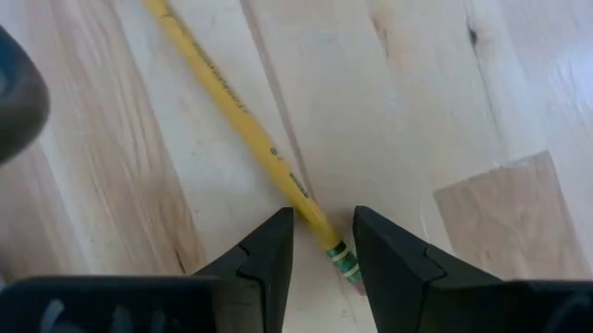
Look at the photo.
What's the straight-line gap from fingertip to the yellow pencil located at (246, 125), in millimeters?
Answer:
45
